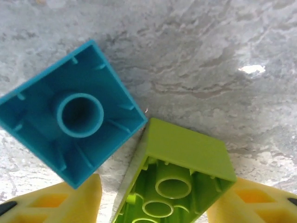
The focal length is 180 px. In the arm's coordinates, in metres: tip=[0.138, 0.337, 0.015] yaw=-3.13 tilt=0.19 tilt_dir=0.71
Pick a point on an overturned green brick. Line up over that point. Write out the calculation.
Overturned green brick: at (176, 163)
Where the gripper would land: (151, 180)
Error right in the image ≈ 0.011 m
Error up in the image ≈ 0.036 m
Image right, in the arm's axes = (cos(yaw), sin(yaw)) = (cos(-3.13), sin(-3.13)) = (-1.000, -0.012)
Image up, in the arm's axes = (-sin(yaw), cos(yaw)) = (0.012, -1.000)
Move = error right × image right + error up × image up = 0.011 × (-1.000, -0.012) + 0.036 × (0.012, -1.000) = (-0.011, -0.036) m
Target = tip + move = (0.138, 0.337) + (-0.011, -0.036) = (0.127, 0.301) m
Length of the move = √((-0.011)² + (-0.036)²) = 0.038 m
Already lined up (within 0.02 m)? 0.038 ≥ 0.02, so no
